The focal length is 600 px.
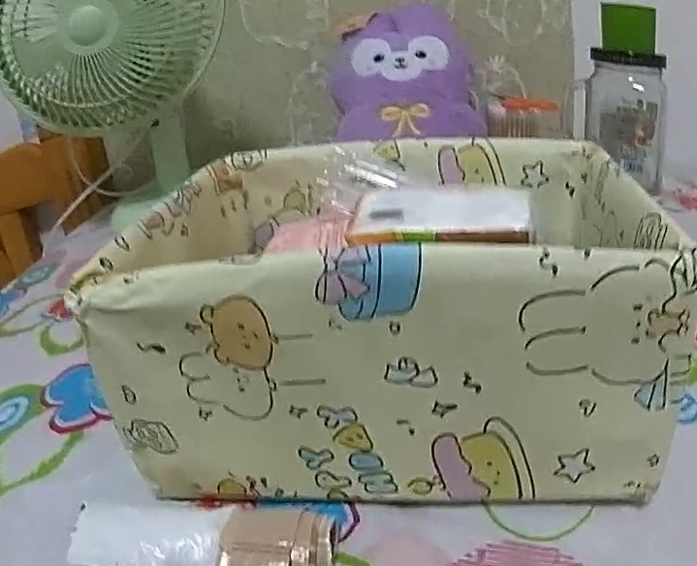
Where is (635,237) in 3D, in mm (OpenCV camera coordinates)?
(99, -20, 193)

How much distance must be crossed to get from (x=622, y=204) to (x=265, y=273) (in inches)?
5.43

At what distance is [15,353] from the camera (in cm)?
37.4

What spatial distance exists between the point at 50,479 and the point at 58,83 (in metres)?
0.360

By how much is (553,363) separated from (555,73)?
1.822 ft

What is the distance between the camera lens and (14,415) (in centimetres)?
30.0

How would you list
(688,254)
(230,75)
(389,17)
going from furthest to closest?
1. (230,75)
2. (389,17)
3. (688,254)

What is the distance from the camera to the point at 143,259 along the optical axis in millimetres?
221

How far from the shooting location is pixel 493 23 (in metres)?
0.608

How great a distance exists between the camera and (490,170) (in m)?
0.289

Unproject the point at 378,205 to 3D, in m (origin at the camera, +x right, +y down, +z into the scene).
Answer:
(0.009, -0.023, 0.178)

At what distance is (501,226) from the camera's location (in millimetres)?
160

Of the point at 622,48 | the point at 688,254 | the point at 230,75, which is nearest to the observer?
the point at 688,254

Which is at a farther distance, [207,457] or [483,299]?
[207,457]

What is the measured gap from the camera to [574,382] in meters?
0.165

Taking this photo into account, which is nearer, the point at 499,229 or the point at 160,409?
the point at 499,229

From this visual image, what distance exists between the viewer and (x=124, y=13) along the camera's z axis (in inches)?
17.03

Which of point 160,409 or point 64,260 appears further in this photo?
point 64,260

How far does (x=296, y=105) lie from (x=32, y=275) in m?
0.341

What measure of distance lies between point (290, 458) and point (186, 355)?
50 millimetres

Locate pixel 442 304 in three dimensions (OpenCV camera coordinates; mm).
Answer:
(25, 6, 160)

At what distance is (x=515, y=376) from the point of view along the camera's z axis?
16.6 cm

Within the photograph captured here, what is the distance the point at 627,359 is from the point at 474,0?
55.8cm
